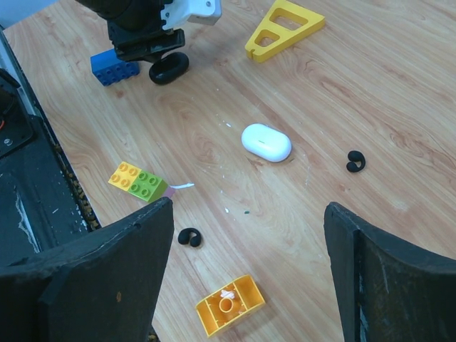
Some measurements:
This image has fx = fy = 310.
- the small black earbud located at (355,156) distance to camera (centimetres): 36.9
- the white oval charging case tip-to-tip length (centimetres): 6.7
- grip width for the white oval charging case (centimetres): 3.8
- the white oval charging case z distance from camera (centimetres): 37.9
